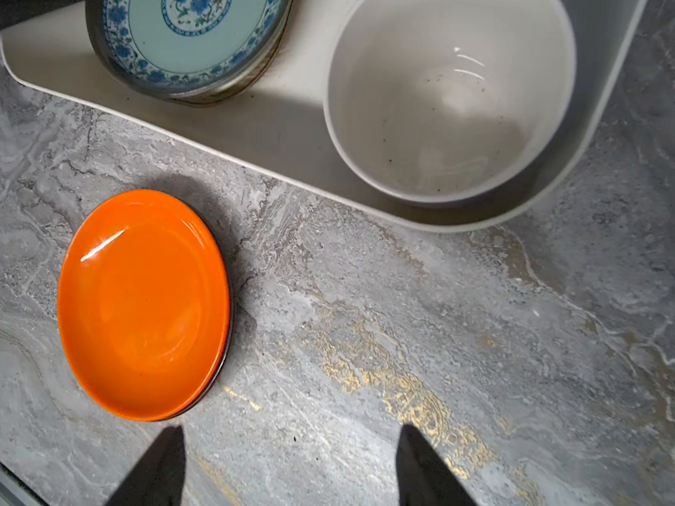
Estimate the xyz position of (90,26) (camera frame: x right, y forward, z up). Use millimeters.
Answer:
(-183, 258, 157)

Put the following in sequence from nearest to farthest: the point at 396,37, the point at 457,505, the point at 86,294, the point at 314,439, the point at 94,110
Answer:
the point at 457,505
the point at 396,37
the point at 314,439
the point at 86,294
the point at 94,110

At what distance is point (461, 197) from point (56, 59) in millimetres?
322

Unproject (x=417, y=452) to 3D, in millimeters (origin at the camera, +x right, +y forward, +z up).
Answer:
(16, 88, -39)

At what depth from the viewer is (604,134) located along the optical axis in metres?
0.209

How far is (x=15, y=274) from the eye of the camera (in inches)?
13.21

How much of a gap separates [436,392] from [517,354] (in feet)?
0.150

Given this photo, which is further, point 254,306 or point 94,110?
point 94,110

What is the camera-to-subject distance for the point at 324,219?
0.250m

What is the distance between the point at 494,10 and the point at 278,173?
4.21 inches

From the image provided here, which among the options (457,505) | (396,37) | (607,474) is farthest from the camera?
(607,474)

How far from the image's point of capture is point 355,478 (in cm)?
23.9

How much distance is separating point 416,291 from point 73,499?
1.042 feet

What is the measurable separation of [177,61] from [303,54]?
8.9cm

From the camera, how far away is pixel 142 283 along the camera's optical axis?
283 mm

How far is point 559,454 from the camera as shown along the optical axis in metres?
0.211

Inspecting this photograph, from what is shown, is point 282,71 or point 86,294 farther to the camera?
point 86,294

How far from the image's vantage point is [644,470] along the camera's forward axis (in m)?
0.202

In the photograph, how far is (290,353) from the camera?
255 millimetres

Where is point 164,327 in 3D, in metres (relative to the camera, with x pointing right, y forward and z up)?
(-0.129, 0.279, -0.051)

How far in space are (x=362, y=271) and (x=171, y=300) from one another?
5.67 inches

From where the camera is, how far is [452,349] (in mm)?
226

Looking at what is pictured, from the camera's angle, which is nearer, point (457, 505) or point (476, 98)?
point (457, 505)
